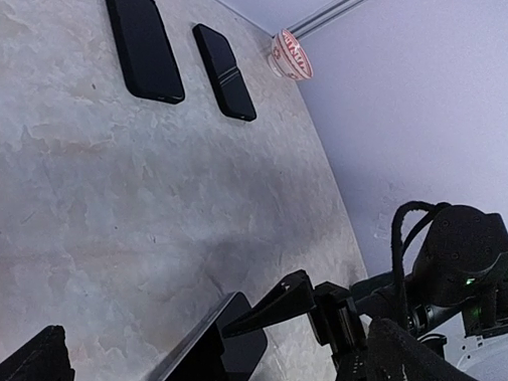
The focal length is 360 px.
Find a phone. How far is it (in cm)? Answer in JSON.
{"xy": [206, 379], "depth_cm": 24.9}
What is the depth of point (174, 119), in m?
0.363
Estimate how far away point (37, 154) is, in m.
0.222
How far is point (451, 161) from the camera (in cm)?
64.2
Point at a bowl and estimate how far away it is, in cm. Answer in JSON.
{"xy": [289, 62], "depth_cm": 64.1}
